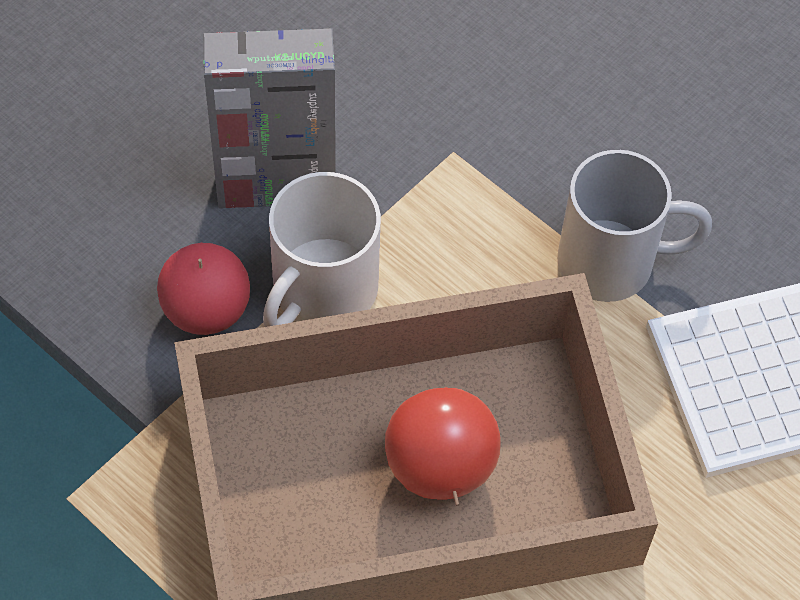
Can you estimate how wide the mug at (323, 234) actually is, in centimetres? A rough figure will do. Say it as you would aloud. eight centimetres
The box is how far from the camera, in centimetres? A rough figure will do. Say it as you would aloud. one hundred thirty-eight centimetres
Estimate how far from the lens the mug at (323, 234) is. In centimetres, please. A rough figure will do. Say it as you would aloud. one hundred forty-seven centimetres
